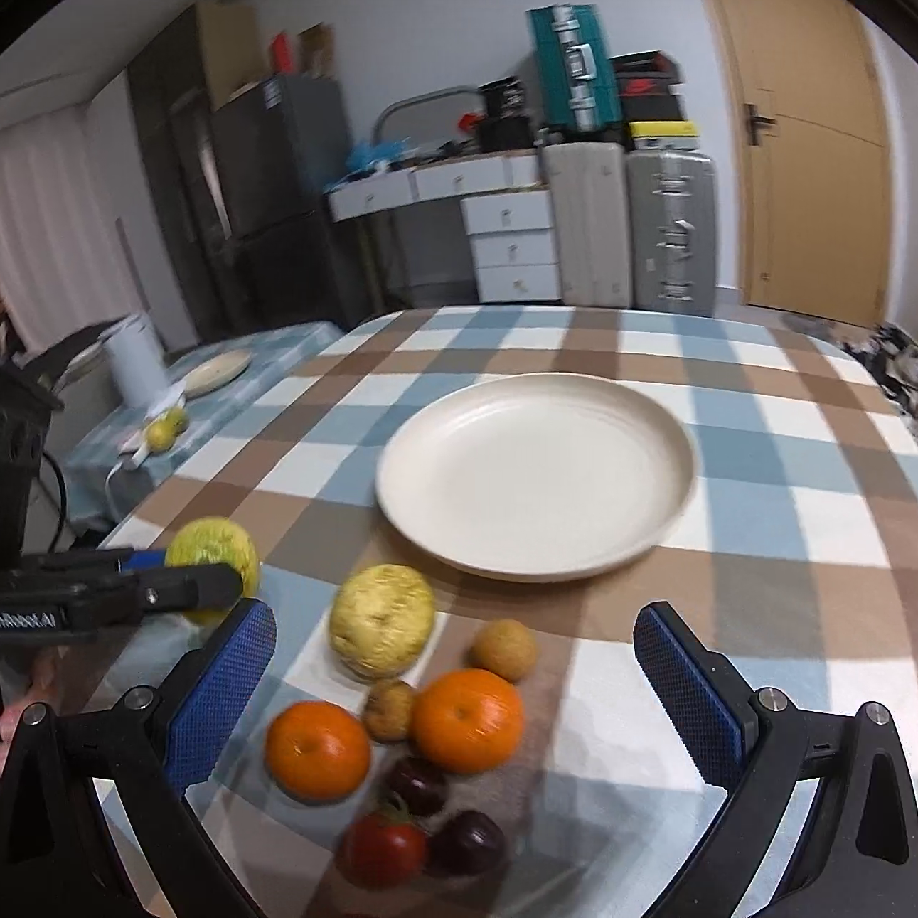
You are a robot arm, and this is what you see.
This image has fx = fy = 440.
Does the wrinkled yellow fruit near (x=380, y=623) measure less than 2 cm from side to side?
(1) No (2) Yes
1
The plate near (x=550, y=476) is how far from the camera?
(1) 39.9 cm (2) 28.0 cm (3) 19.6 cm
2
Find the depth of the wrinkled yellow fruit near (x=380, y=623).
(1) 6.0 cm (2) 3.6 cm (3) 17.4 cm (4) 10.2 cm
3
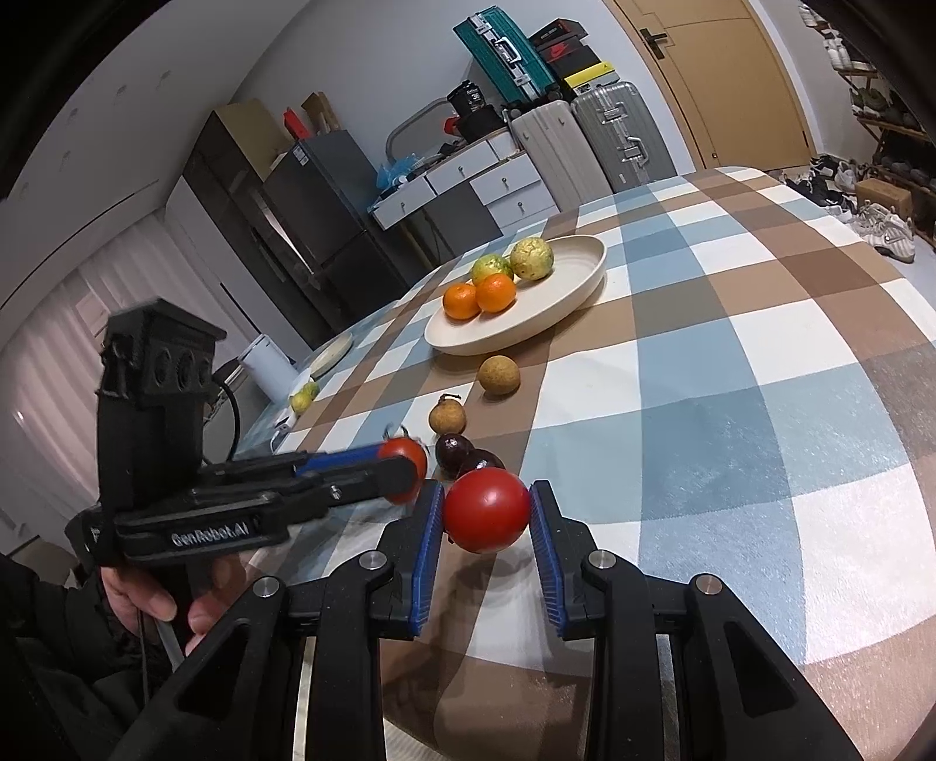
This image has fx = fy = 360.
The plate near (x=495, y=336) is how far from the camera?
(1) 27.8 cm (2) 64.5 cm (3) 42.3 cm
1
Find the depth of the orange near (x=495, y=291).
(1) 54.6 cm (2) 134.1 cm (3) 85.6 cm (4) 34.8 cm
4
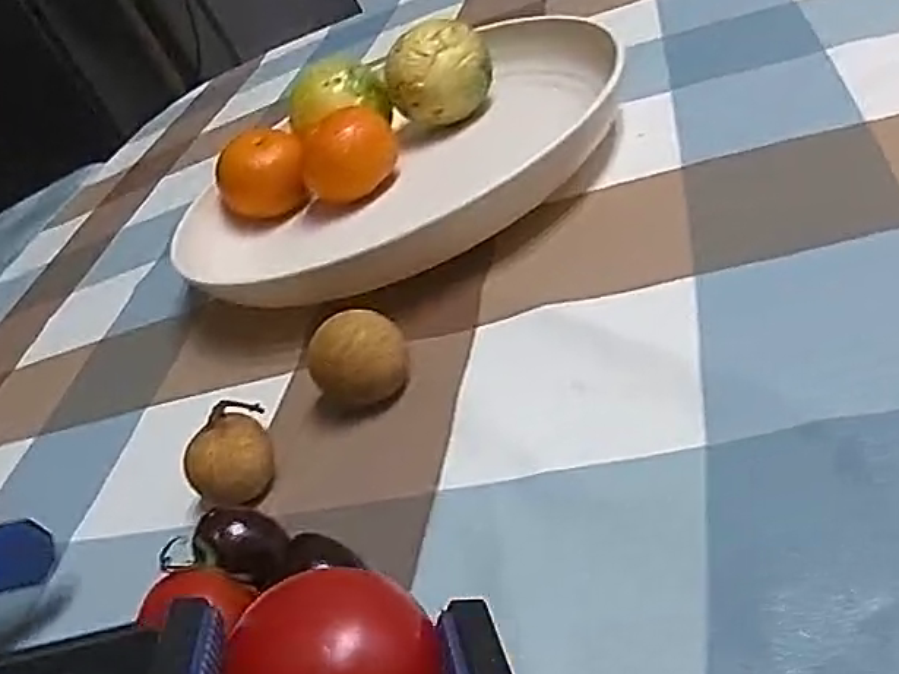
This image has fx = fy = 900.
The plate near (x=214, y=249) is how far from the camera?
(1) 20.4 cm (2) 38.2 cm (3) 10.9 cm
2
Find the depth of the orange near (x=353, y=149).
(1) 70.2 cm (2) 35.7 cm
2
